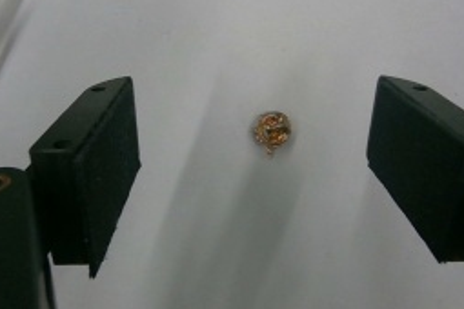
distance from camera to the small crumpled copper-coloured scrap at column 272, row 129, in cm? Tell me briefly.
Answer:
Maybe 14.0 cm.
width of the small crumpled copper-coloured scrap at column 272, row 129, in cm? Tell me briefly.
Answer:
Just about 1.4 cm.
